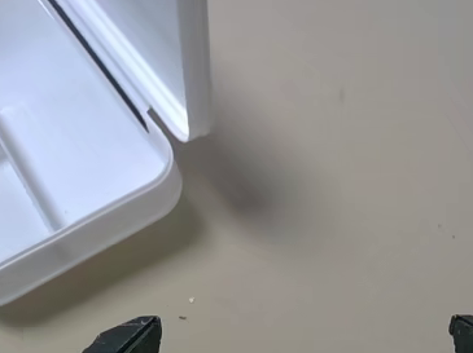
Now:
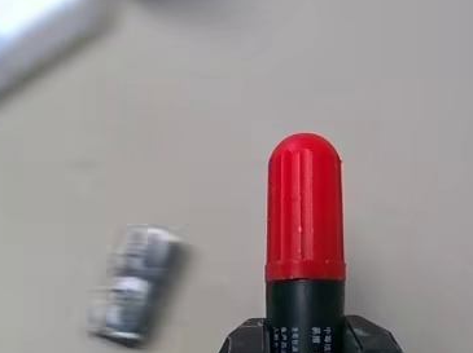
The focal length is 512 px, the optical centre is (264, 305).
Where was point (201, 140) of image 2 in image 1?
[308, 294]
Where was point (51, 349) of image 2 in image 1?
out of view
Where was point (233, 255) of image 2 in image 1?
out of view
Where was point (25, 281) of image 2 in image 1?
out of view
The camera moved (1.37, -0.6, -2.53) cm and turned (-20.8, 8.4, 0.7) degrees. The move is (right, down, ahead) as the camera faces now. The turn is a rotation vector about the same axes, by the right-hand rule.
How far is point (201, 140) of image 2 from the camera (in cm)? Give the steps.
In image 1: (308, 294)
Lens distortion: small
Corrected for the turn = (308, 294) rotated by (20.8, -8.4, -0.7) degrees = (231, 98)
Parallax in y = 98 - 140 = -42 px
Pixels from centre = 98 - 305 = -207 px
Depth = (focal length × move down - pixels from centre × move ahead) / parallax = (512 × (-0.6) - (-207) × (-2.53)) / (-42) = (-307.2 - 523.71) / (-42) = -830.91 / (-42) = 19.8 cm
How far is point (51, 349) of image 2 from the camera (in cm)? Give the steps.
In image 1: out of view, so can't triangulate
Depth ≈ 18.4 cm
